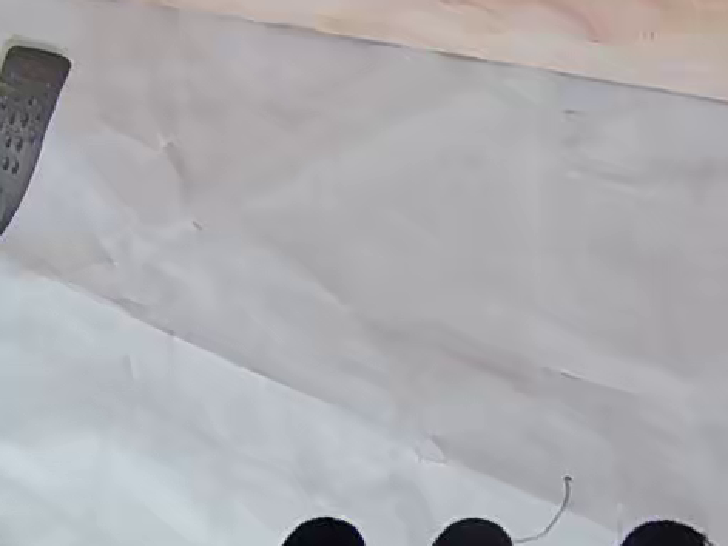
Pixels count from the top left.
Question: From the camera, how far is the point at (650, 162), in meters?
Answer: It's about 0.505 m away.

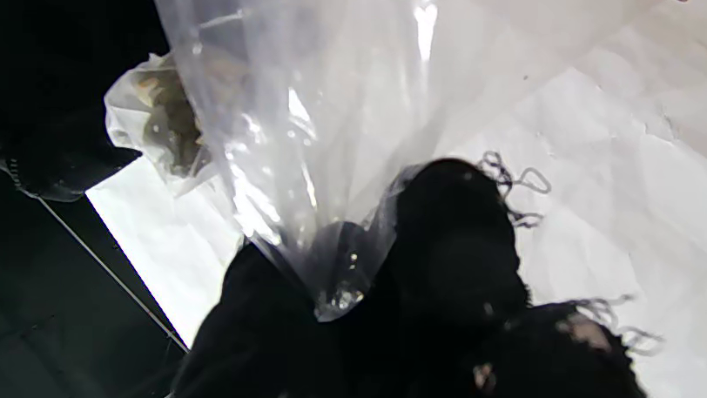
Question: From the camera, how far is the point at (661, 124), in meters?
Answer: It's about 0.346 m away.

